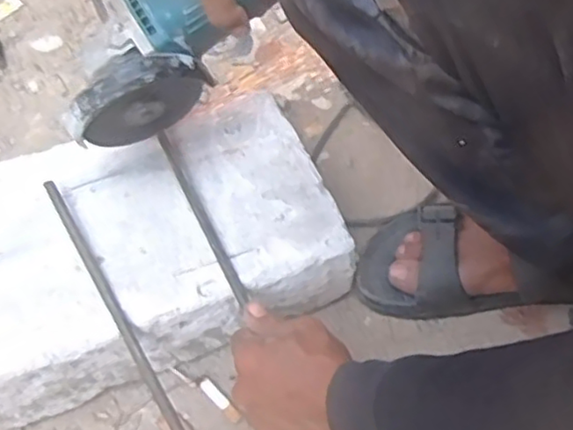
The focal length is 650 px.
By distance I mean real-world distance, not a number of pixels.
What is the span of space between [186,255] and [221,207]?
0.166 ft

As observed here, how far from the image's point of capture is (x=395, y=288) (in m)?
0.60

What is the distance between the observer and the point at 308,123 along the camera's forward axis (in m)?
0.73

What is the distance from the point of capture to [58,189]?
57.1cm

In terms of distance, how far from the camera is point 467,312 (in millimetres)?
594

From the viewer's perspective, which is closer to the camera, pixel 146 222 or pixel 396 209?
pixel 146 222

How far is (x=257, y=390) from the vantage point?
0.44 m

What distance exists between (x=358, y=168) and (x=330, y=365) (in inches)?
12.27

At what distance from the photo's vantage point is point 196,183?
0.57m

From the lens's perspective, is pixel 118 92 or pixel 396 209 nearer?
pixel 118 92

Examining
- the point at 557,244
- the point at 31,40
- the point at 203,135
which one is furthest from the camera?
the point at 31,40

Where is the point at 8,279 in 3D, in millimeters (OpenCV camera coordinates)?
(-211, 51, 540)

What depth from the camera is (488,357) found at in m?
0.34

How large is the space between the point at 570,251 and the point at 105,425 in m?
0.41

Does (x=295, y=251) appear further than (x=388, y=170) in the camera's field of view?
No

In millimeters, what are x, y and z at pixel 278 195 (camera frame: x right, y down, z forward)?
(-5, -16, 562)

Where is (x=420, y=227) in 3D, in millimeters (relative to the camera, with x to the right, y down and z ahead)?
(132, 12, 627)

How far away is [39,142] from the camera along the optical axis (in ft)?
2.46

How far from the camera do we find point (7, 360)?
499 mm

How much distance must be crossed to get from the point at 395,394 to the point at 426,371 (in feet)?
0.07

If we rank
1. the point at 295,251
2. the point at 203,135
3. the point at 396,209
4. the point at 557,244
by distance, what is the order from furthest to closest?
the point at 396,209, the point at 203,135, the point at 295,251, the point at 557,244

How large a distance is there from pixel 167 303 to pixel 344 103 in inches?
12.88

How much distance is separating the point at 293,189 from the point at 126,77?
0.16 metres
